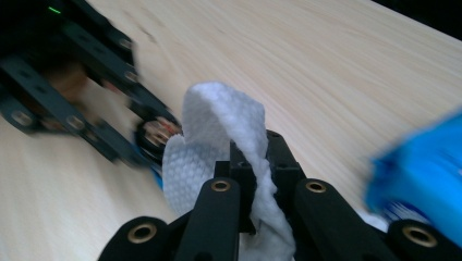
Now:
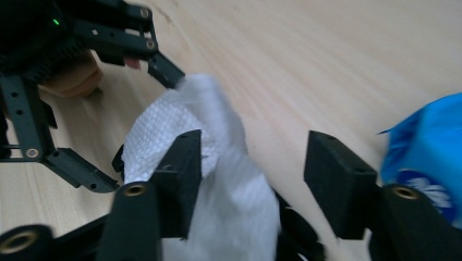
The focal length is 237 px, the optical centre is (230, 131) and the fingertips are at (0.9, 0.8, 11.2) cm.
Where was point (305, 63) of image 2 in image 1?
[288, 89]
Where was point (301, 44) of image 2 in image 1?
[284, 70]
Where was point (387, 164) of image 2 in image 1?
[372, 192]
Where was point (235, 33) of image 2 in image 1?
[220, 56]
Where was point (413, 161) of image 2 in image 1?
[398, 190]
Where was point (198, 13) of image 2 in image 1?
[183, 35]
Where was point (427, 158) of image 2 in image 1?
[411, 188]
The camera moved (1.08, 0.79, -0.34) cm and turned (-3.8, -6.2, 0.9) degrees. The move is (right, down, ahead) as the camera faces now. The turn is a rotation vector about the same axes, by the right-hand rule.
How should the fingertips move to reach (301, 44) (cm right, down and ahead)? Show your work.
Same point in image 1: (284, 70)
Lens distortion: small
Corrected for the turn = (284, 70) rotated by (3.8, 6.2, -0.9) degrees = (312, 50)
Shift in x = 312 - 301 = 11 px
Pixels from centre = 312 - 230 = 82 px
Depth = (focal length * move right - pixels from centre * move ahead) / shift = (237 * 1.08 - 82 * (-0.34)) / 11 = (255.96 - (-27.88)) / 11 = 283.84 / 11 = 25.8 cm
Right of the camera = (x - centre x) * depth / focal length = (301 - 230) * 25.8 / 237 = 7.7 cm
Down from the camera = (y - centre y) * depth / focal length = (44 - 131) * 25.8 / 237 = -9.5 cm
Offset = (right, down, depth) - fingertips = (7.7, -9.5, 25.8) - (0.9, 0.8, 11.2) = (6.8, -10.3, 14.6) cm
Would closing now pinch that exact spot? no
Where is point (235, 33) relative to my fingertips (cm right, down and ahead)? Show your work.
Same point in image 1: (220, 56)
Lens distortion: small
Corrected for the turn = (220, 56) rotated by (3.8, 6.2, -0.9) degrees = (244, 38)
Shift in x = 244 - 235 = 9 px, too small to triangulate
Depth by eye: about 27.1 cm
Right of the camera: about 0.7 cm
Down from the camera: about -11.3 cm
Offset = (right, down, depth) - fingertips = (0.7, -11.3, 27.1) - (0.9, 0.8, 11.2) = (-0.2, -12.1, 15.9) cm
Would closing now pinch that exact spot? no
